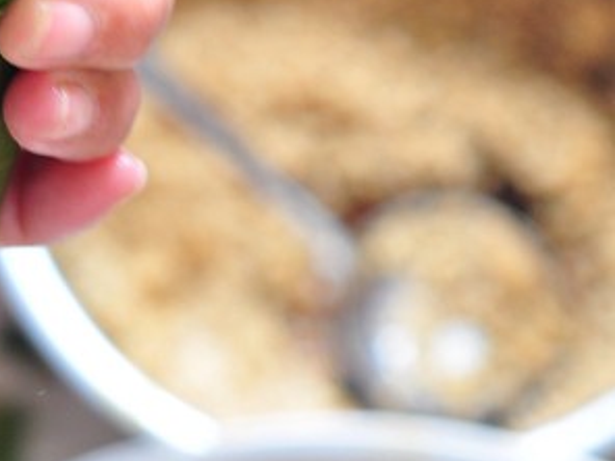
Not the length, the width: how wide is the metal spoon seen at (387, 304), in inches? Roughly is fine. approximately 2 in
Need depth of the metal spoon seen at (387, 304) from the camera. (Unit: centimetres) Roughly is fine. approximately 71 cm
